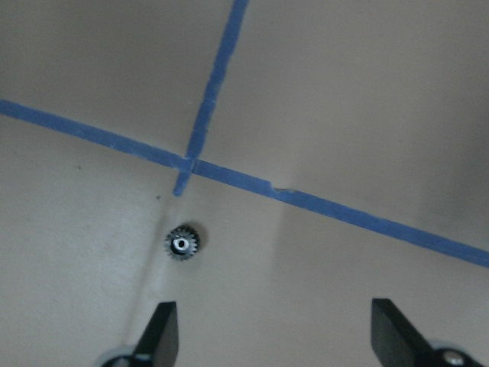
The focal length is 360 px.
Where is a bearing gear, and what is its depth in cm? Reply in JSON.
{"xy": [182, 241], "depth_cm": 23.4}
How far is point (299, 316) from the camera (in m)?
0.24
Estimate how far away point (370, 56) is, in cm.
22.0
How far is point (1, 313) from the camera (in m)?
0.25
